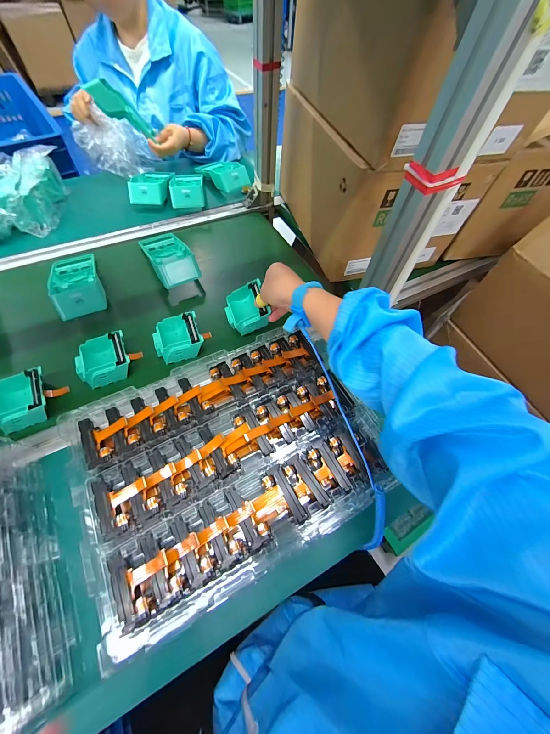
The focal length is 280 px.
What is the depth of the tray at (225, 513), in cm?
36.5
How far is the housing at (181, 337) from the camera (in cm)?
49.4
